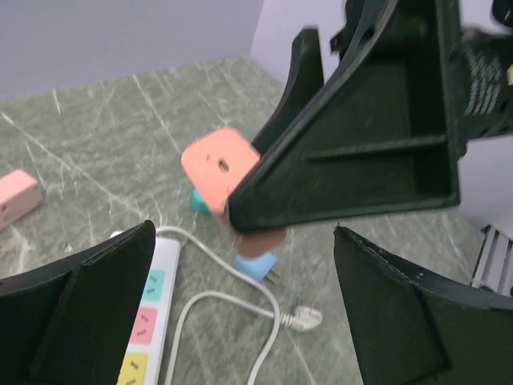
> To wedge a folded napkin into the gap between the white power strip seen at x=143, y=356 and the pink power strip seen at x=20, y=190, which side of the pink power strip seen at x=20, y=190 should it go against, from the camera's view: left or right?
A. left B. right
B. right
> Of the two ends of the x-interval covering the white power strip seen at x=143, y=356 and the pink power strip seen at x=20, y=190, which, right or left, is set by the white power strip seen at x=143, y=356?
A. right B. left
A. right
